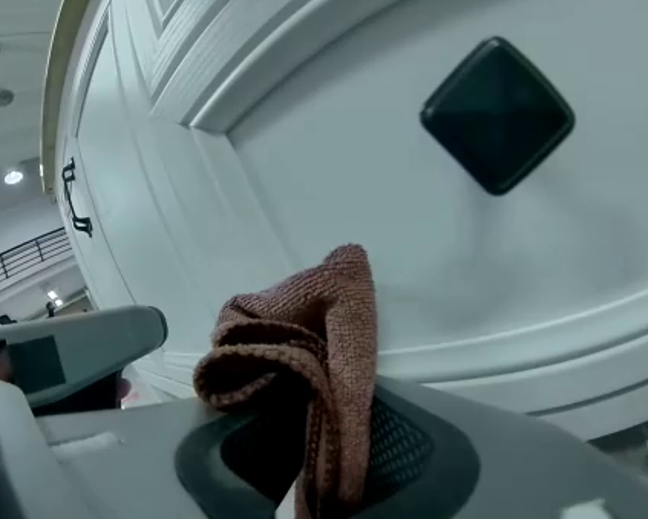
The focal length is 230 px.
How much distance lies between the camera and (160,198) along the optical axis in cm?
13.8

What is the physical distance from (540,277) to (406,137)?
6.6 cm

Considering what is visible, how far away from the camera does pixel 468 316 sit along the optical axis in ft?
0.254

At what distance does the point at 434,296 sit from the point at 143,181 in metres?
0.201

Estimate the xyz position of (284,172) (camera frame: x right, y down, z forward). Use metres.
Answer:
(-0.016, -0.036, 0.091)

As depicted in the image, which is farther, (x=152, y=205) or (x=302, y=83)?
(x=152, y=205)

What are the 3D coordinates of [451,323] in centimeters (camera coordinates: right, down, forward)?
(5.0, 2.6, 8.2)

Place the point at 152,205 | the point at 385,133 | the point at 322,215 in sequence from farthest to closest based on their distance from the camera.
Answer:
the point at 152,205, the point at 322,215, the point at 385,133

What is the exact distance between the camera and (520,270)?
0.063 meters

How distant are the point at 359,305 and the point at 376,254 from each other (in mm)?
24

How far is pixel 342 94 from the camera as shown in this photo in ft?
0.229

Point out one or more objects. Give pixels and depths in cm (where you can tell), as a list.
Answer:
- moulding (587, 322)
- rust-brown cloth (308, 334)
- square black knob (497, 114): 4.1 cm

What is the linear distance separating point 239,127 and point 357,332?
0.318ft

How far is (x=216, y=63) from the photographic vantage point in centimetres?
7.8

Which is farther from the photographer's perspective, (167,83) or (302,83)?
(167,83)

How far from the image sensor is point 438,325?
0.084 metres

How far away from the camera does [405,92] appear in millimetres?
61

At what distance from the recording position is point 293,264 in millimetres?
106
